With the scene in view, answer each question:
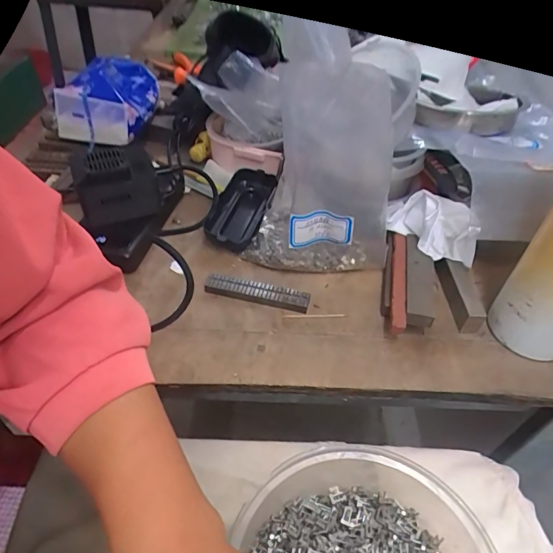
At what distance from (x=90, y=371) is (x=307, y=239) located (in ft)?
0.751

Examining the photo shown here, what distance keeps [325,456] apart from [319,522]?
0.037 m

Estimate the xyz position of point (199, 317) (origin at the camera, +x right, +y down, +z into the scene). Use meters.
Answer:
(-0.069, 0.037, 0.382)

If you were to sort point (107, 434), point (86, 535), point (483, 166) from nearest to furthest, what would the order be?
point (107, 434) < point (86, 535) < point (483, 166)

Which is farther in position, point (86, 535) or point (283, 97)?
point (283, 97)

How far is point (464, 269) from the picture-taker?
0.425 meters

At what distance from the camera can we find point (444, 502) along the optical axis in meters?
0.248

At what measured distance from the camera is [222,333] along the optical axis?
14.66 inches

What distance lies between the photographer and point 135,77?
57.1 cm

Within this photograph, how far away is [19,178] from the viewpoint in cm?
23.8

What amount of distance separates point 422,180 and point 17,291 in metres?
0.359

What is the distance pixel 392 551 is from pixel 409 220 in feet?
0.963

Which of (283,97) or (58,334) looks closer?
(58,334)

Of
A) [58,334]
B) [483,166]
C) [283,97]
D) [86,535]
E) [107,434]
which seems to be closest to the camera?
[107,434]

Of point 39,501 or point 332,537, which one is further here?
point 39,501

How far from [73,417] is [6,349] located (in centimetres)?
7.3

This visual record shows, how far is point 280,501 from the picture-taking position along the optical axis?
266 millimetres

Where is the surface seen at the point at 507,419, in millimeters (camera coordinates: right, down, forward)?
(242, 149, 444)

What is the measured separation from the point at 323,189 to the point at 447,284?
15.4 cm

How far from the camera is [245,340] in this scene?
0.368 metres

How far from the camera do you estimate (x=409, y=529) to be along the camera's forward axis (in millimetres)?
258

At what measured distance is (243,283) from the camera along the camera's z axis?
400 mm

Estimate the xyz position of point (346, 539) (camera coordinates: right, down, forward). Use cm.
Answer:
(4.1, 15.3, 24.7)
